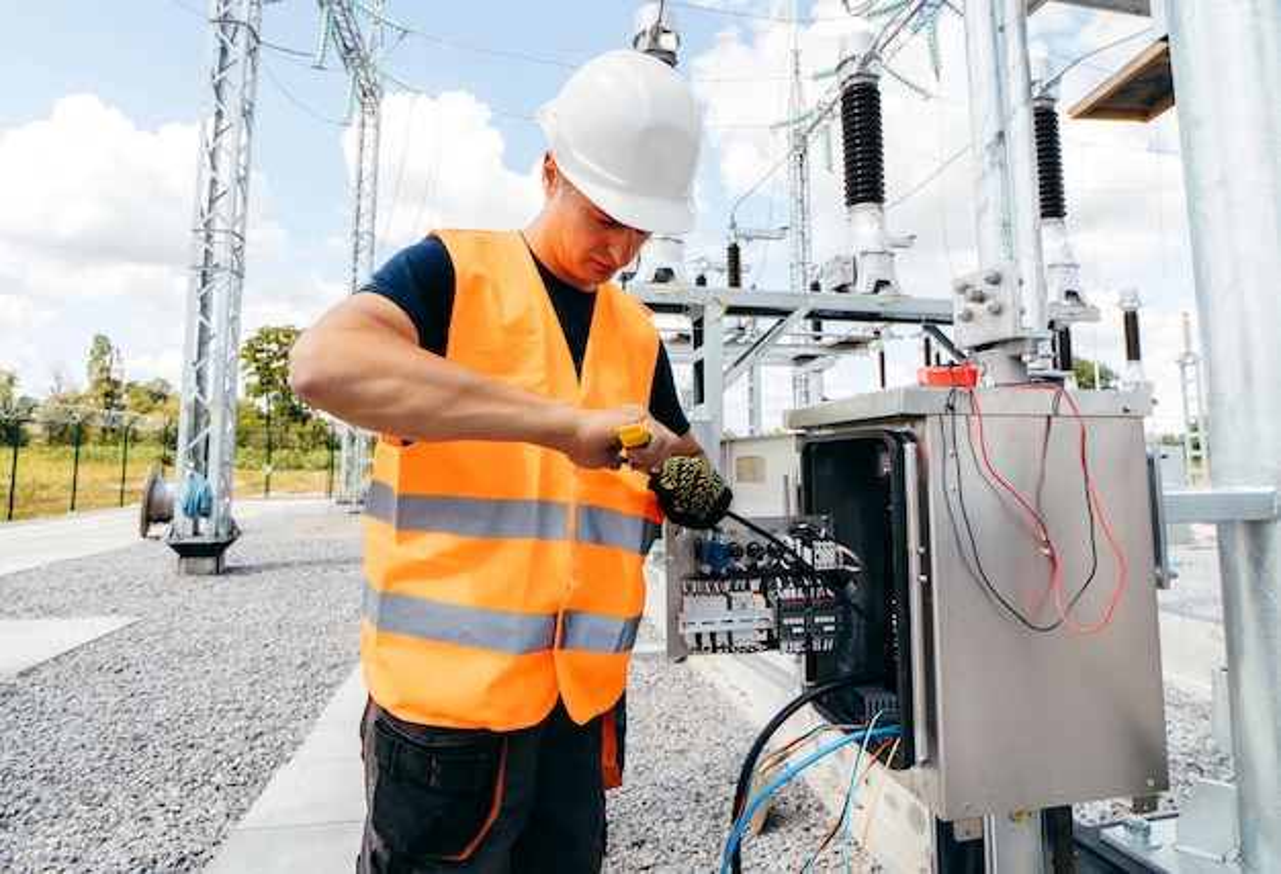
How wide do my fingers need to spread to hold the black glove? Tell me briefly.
About 0.10 m across.
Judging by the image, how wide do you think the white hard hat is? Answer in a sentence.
I'd put it at 0.23 m.
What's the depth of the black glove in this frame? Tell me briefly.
Roughly 1.25 m from the viewpoint.
